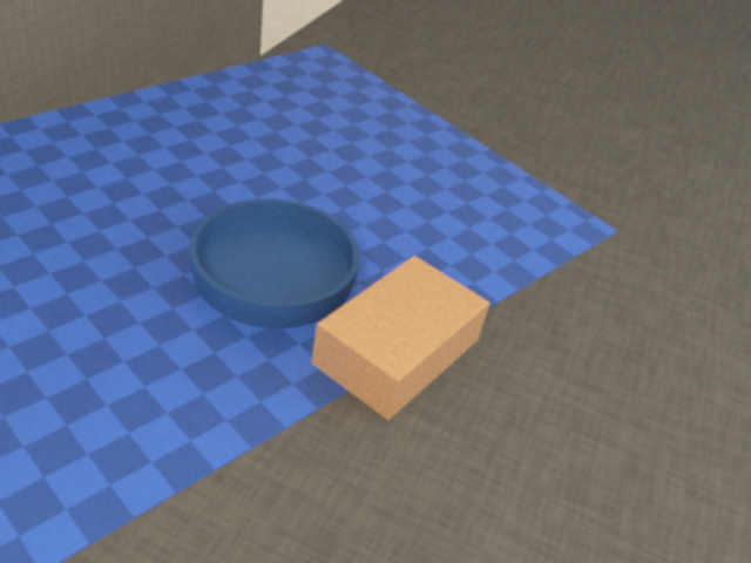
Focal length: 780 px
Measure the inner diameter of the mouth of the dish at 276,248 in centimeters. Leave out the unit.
9.8
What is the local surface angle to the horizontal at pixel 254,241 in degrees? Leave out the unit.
0
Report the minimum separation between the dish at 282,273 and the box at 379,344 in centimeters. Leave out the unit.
1.8
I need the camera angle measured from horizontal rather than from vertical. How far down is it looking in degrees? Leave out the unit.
41
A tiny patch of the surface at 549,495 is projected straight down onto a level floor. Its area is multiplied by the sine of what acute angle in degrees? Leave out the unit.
90
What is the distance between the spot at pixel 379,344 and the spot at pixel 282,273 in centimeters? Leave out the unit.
10.4
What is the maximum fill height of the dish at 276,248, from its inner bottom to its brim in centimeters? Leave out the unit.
1.5
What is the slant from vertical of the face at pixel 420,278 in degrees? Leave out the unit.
90
